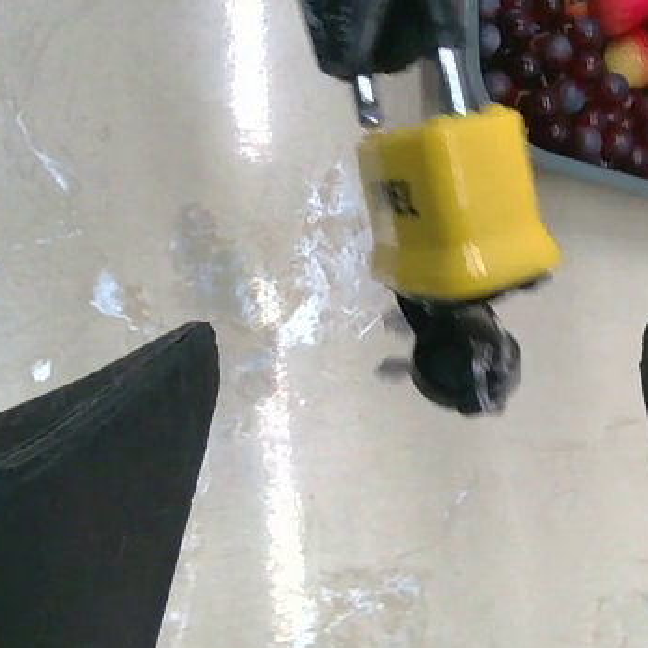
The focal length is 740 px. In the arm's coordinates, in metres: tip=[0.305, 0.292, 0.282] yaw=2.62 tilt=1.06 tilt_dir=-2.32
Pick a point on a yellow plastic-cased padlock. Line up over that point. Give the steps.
Yellow plastic-cased padlock: at (460, 233)
Going straight down, the gripper lands at: (411, 338)
Offset right in the image ~ 0.002 m
Offset up in the image ~ 0.020 m
Image right, in the arm's axes = (cos(yaw), sin(yaw)) = (cos(2.62), sin(2.62)) = (-0.867, 0.498)
Image up, in the arm's axes = (-sin(yaw), cos(yaw)) = (-0.498, -0.867)
Move = offset right * image right + offset up * image up = 0.002 * (-0.867, 0.498) + 0.020 * (-0.498, -0.867) = (-0.012, -0.016) m
New position = tip + move = (0.305, 0.292) + (-0.012, -0.016) = (0.293, 0.276) m
Distance to move = sqrt((-0.012)**2 + (-0.016)**2) = 0.02000 m
Lined up to begin with (within 0.02 m)? 0.02000 >= 0.02, so no
